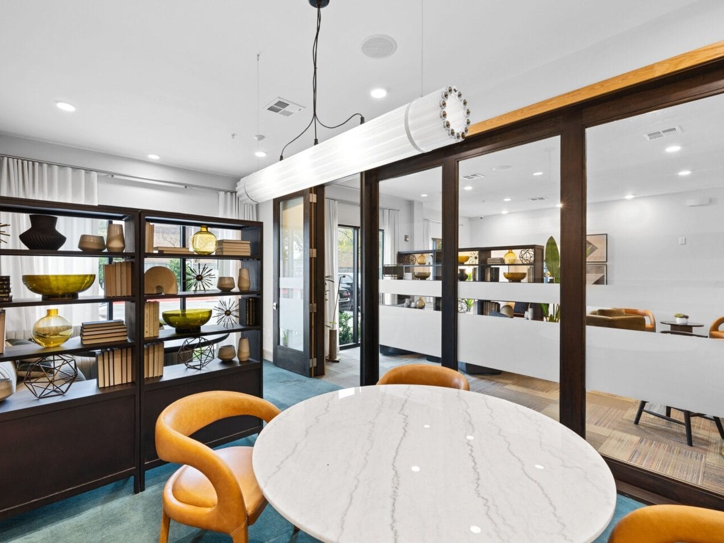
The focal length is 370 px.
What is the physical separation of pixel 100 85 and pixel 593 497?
3588 mm

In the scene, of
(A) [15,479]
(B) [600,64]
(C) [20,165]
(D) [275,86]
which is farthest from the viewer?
(C) [20,165]

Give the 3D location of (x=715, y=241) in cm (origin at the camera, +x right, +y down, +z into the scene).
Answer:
(180, -15, 195)

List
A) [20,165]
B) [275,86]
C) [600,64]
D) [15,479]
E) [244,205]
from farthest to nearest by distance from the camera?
[244,205] → [20,165] → [275,86] → [600,64] → [15,479]

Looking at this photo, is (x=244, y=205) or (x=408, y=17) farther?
(x=244, y=205)

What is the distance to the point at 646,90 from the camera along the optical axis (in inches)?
83.4

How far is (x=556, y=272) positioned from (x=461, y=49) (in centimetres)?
152

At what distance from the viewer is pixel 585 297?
7.68ft

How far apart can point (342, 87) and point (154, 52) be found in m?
1.23

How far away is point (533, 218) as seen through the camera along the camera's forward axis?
2.63 meters

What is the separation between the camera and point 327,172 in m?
1.88

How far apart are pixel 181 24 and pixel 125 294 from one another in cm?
159

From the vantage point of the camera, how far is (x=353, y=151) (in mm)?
1700

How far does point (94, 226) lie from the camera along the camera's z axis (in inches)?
164

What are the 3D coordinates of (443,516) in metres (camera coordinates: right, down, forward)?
(0.19, 0.58, 0.88)

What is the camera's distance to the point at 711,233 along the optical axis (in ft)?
6.43

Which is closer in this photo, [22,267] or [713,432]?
[713,432]

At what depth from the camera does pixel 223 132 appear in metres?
3.55

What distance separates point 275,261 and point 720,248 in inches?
171

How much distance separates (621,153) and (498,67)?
0.92 meters

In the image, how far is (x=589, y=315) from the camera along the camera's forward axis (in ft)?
7.66

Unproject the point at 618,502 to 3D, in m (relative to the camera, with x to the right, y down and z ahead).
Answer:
(1.43, 1.29, 2.10)
